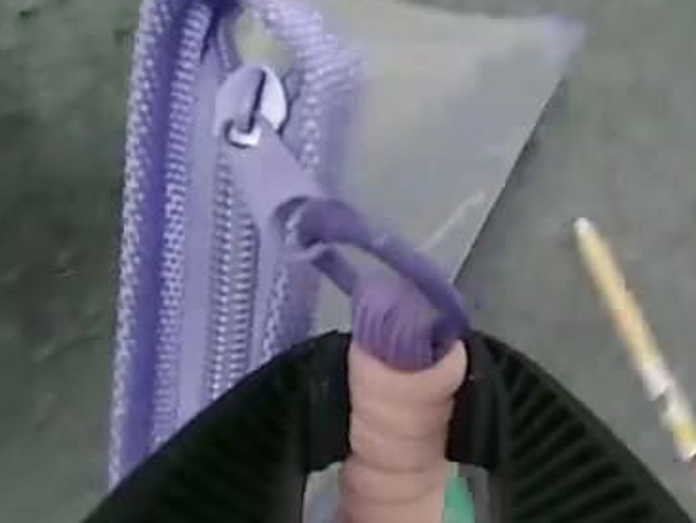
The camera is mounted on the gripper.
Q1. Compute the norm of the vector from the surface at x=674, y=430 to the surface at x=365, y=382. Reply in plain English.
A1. Going straight from the surface at x=674, y=430 to the surface at x=365, y=382 covers 0.291 m.

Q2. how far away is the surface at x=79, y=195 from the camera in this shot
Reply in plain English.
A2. The range from the camera to the surface at x=79, y=195 is 0.288 m.

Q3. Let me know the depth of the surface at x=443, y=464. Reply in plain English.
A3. From the viewpoint of this photo, the surface at x=443, y=464 is 0.121 m away.

